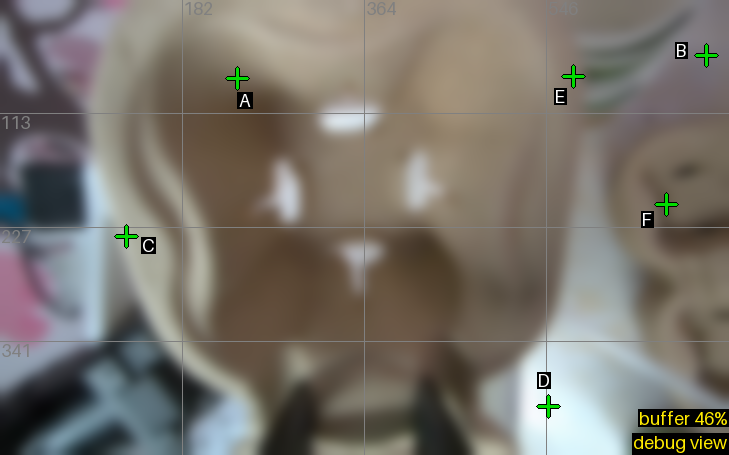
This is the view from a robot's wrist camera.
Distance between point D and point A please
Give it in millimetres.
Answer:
440
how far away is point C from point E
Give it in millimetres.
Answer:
101
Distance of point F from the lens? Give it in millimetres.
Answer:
247
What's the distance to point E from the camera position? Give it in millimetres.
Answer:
60
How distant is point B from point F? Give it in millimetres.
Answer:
175
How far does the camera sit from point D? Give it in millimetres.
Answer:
350
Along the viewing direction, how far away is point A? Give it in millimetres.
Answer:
69
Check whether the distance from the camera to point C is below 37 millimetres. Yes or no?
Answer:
No.
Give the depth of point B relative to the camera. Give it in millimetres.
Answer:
294
